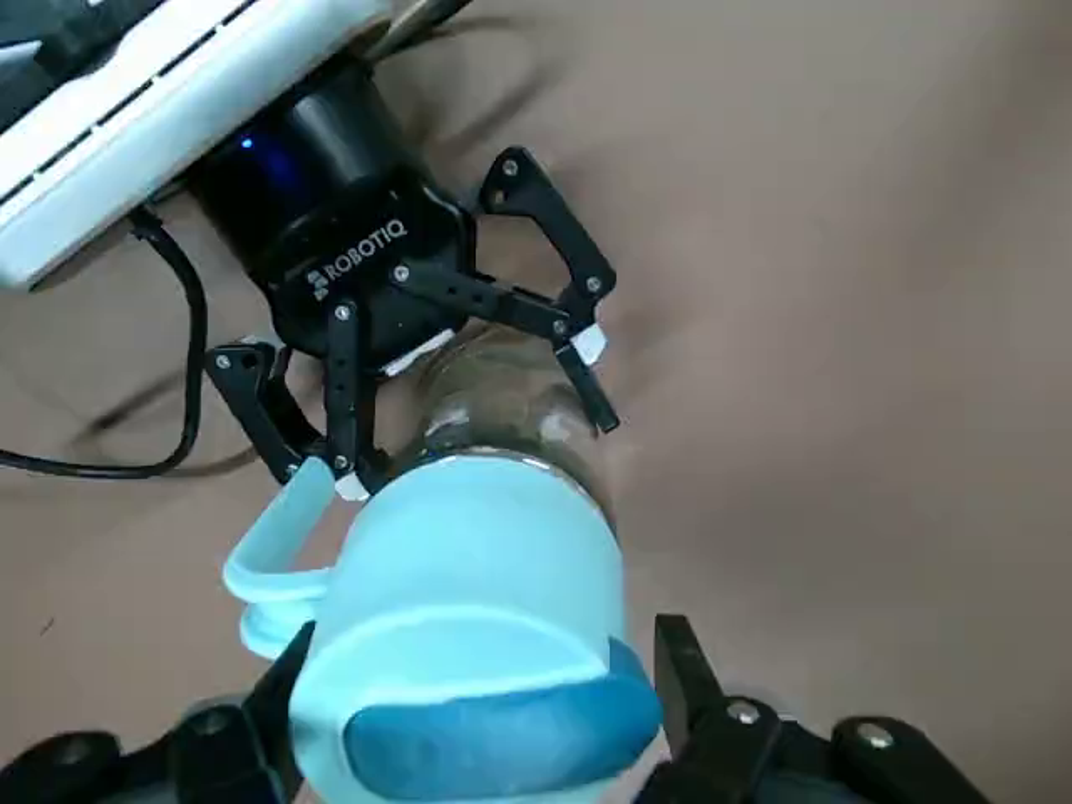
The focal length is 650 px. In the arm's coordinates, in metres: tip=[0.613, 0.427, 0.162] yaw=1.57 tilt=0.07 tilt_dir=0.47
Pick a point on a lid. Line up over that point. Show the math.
Lid: pixel (459, 647)
Going straight down, the gripper lands at: (502, 632)
Error right in the image ≈ -0.005 m
Error up in the image ≈ 0.023 m (measured in the arm's xy plane; from this camera angle, the point appears below the landing spot)
Image right, in the arm's axes = (cos(yaw), sin(yaw)) = (cos(1.57), sin(1.57)) = (0.001, 1.000)
Image up, in the arm's axes = (-sin(yaw), cos(yaw)) = (-1.000, 0.001)
Move = error right × image right + error up × image up = -0.005 × (0.001, 1.000) + 0.023 × (-1.000, 0.001) = (-0.023, -0.005) m
New position = tip + move = (0.613, 0.427) + (-0.023, -0.005) = (0.590, 0.422) m
Distance to move = √((-0.023)² + (-0.005)²) = 0.024 m
Lined up before moving (within 0.02 m)? 0.024 ≥ 0.02, so no
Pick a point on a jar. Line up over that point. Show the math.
Jar: pixel (513, 411)
Going straight down, the gripper lands at: (502, 632)
Error right in the image ≈ 0.003 m
Error up in the image ≈ 0.044 m
Image right, in the arm's axes = (cos(yaw), sin(yaw)) = (cos(1.57), sin(1.57)) = (0.001, 1.000)
Image up, in the arm's axes = (-sin(yaw), cos(yaw)) = (-1.000, 0.001)
Move = error right × image right + error up × image up = 0.003 × (0.001, 1.000) + 0.044 × (-1.000, 0.001) = (-0.044, 0.003) m
New position = tip + move = (0.613, 0.427) + (-0.044, 0.003) = (0.569, 0.430) m
Distance to move = √((-0.044)² + 0.003²) = 0.044 m
Lined up before moving (within 0.02 m)? 0.044 ≥ 0.02, so no
